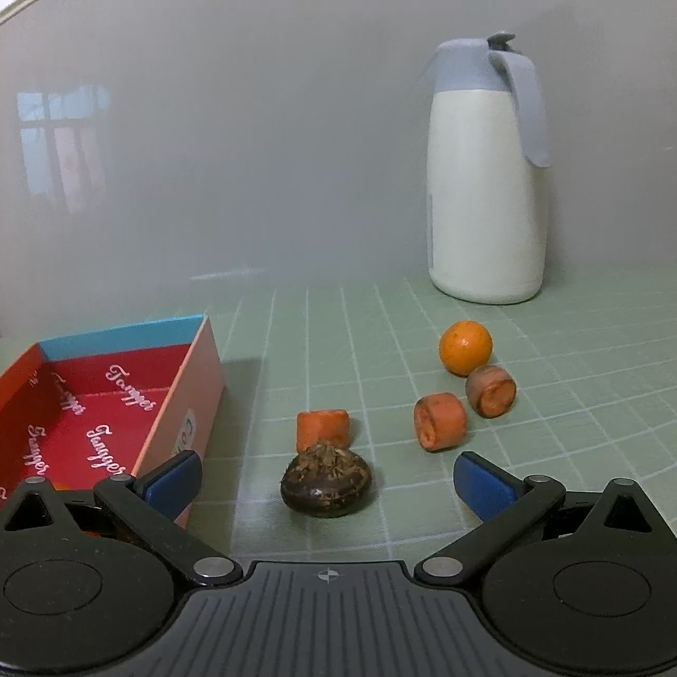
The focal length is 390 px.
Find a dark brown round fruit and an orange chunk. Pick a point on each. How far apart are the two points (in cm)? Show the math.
Dark brown round fruit: pixel (327, 484), depth ≈ 16.9 cm
Orange chunk: pixel (322, 429), depth ≈ 20.9 cm
Offset in the image plane ≈ 1.8 cm
Depth offset = 20.9 − 16.9 = 4.0 cm
Straight-line distance = √(offset in the image plane² + depth offset²) = √(1.8² + 4.0²) = 4.4 cm
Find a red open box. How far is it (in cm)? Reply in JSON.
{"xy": [84, 413], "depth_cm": 26.5}
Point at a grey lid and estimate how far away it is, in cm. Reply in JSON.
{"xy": [461, 68], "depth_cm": 26.2}
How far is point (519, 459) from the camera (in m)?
0.194
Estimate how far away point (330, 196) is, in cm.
42.4
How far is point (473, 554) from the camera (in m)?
0.063
